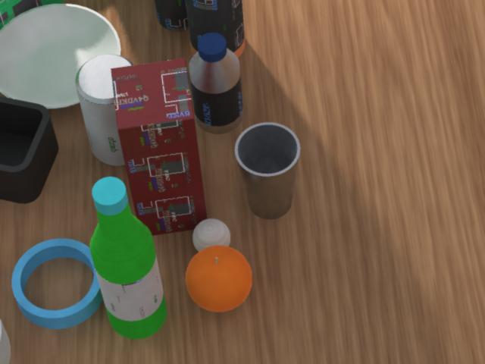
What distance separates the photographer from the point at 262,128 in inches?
54.62

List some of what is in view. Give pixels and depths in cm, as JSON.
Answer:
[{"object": "bowl", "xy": [51, 52], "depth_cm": 157.1}]

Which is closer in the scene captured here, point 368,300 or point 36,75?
point 368,300

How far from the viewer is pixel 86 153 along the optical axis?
149.5 centimetres

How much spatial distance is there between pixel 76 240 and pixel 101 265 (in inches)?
7.35

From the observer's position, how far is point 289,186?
4.555 feet

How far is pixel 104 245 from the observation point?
1.235 metres

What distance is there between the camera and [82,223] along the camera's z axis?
1.445 meters

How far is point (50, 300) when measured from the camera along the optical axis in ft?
4.575

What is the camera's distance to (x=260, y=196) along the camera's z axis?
4.566ft

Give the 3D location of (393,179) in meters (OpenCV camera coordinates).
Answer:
(0.164, -0.003, 1.457)

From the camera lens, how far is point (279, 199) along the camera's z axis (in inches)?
55.09

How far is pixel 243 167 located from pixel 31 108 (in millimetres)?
259

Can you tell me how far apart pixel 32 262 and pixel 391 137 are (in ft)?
1.362

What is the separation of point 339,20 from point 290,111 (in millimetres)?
144

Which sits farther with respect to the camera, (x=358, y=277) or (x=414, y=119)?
(x=414, y=119)

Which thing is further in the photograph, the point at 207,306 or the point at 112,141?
the point at 112,141

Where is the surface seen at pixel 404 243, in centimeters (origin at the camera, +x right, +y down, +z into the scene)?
(17.0, 6.5, 141.3)
